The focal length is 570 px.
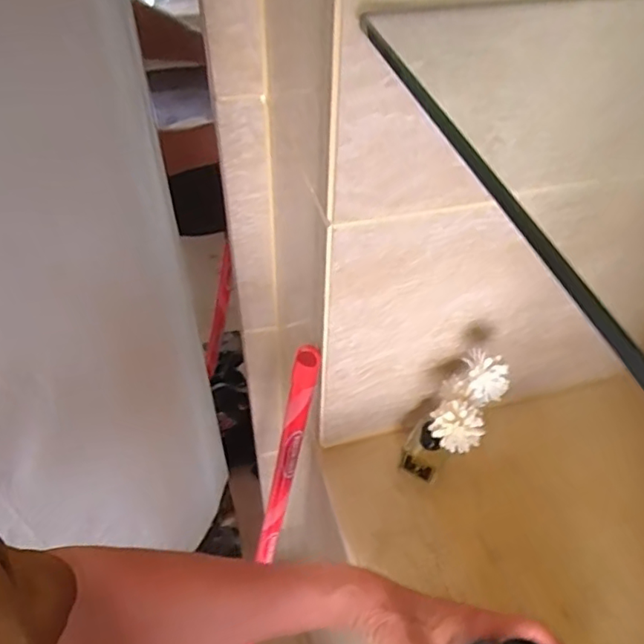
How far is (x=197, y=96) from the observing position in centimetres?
166.2

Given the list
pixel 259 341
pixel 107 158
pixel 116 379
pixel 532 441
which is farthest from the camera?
pixel 259 341

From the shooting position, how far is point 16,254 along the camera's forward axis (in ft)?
1.417

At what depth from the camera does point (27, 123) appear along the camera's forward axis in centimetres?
28.4

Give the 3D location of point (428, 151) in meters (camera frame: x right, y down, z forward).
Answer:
(0.063, -0.101, 0.340)

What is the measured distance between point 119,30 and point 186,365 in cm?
35.5

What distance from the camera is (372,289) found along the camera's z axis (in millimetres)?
415

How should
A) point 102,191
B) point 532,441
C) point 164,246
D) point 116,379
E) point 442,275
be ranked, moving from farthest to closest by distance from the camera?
point 116,379, point 532,441, point 164,246, point 442,275, point 102,191

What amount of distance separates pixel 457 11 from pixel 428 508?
0.403 m

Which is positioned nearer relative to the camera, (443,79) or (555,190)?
(443,79)

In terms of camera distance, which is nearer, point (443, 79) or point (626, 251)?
point (443, 79)

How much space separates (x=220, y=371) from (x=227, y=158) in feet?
3.260

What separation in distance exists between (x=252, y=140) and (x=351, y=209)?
0.188 m

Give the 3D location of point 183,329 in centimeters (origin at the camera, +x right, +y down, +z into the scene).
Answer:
(-14.6, 0.8, 60.6)

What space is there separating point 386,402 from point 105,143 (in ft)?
1.084

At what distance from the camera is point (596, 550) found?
482mm

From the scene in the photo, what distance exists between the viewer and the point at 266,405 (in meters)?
0.785

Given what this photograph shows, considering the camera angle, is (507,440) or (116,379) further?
(116,379)

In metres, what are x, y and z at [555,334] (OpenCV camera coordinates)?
(0.220, 0.012, 0.529)

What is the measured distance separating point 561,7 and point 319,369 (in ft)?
0.961

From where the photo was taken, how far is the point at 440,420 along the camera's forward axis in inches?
17.78

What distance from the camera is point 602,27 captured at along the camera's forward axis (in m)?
0.307

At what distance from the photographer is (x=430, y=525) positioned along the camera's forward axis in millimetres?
511
